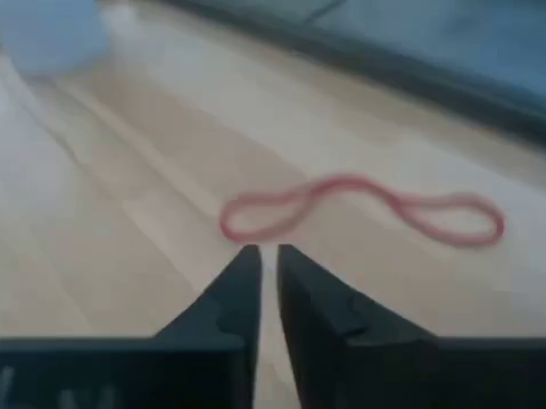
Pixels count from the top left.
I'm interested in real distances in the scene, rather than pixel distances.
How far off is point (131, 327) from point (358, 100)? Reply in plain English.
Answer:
Going straight from point (358, 100) to point (131, 327) covers 8.4 in.
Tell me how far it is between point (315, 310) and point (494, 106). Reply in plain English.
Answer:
Point (315, 310) and point (494, 106) are 8.8 in apart.
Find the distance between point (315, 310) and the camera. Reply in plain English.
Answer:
From the lens, point (315, 310) is about 3.0 in away.
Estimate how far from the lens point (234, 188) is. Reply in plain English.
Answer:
Measured from the camera, point (234, 188) is 8.9 in away.
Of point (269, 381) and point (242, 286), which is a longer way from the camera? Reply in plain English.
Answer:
As for point (269, 381) and point (242, 286), the farther away is point (269, 381).
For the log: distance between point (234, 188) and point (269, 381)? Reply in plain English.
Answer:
A string stretched from point (234, 188) to point (269, 381) would measure 4.5 in.
